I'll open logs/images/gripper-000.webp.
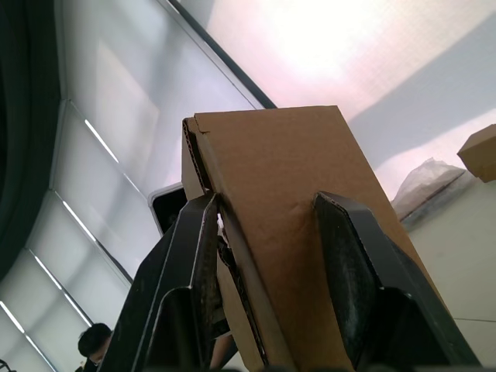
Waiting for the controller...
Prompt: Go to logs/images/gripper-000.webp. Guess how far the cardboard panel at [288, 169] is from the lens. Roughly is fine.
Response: 0.11 metres

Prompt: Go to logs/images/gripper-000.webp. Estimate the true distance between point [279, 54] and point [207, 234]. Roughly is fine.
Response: 0.92 metres

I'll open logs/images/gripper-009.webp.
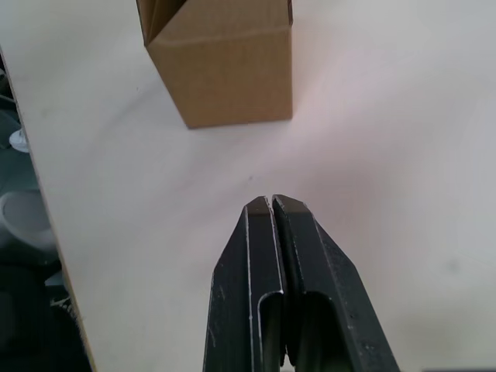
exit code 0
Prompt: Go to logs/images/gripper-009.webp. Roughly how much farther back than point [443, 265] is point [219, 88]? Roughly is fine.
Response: 0.04 metres

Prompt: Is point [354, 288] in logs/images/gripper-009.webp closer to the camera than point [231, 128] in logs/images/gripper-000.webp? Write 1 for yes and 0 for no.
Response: 1

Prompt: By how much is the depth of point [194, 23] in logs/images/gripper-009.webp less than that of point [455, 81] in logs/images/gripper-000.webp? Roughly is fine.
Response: 0.54 metres

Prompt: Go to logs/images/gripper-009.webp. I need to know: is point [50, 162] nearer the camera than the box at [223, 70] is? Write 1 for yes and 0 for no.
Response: 0

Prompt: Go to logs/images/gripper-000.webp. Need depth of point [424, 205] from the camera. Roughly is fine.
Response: 0.60 metres

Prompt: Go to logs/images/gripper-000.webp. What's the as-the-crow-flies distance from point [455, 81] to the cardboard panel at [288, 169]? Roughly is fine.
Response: 0.76 metres

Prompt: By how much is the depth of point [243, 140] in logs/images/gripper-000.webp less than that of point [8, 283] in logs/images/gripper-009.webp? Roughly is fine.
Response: 0.16 metres

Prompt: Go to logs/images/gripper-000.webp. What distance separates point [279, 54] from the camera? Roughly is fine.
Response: 0.90 metres

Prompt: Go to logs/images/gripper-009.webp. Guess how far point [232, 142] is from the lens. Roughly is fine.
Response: 0.18 metres

